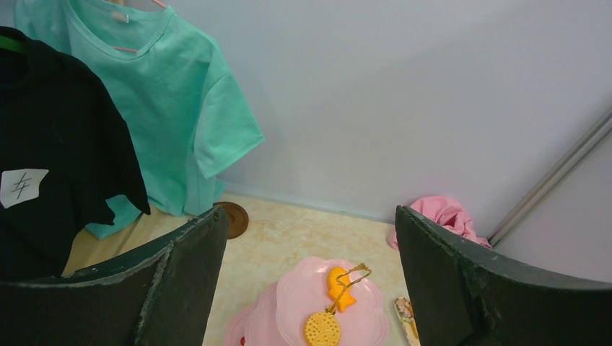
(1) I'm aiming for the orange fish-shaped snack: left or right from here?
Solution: right
